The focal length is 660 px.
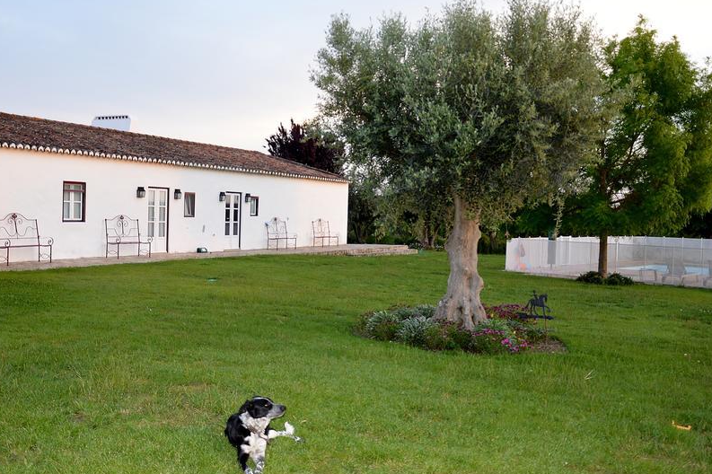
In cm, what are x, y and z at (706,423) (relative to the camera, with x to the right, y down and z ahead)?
(323, 172, 613)

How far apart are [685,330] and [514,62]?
613 centimetres

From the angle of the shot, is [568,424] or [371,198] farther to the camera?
[371,198]

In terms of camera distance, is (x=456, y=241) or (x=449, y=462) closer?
(x=449, y=462)

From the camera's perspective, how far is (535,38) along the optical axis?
9.05 meters

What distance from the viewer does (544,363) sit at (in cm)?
830

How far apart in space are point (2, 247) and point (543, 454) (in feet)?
55.8

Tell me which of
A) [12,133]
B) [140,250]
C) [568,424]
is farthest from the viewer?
[140,250]

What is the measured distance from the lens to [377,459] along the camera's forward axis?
15.4 ft

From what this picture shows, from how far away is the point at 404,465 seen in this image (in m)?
4.59

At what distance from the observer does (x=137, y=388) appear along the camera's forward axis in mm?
6212

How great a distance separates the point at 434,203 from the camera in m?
9.77

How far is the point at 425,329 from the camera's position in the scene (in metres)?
9.37

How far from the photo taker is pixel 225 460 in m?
4.53

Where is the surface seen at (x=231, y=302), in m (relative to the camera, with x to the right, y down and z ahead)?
(-2.38, 1.26, 12.55)

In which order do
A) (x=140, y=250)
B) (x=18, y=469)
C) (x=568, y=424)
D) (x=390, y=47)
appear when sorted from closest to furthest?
1. (x=18, y=469)
2. (x=568, y=424)
3. (x=390, y=47)
4. (x=140, y=250)

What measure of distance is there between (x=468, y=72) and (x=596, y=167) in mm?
12813

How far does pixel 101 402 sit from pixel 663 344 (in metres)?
8.34

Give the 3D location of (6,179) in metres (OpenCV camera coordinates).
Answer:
(-9.67, -1.58, 18.15)

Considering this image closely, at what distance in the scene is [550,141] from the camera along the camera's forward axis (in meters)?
9.19

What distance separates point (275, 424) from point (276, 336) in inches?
162

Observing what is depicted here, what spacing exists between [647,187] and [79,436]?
1923 cm
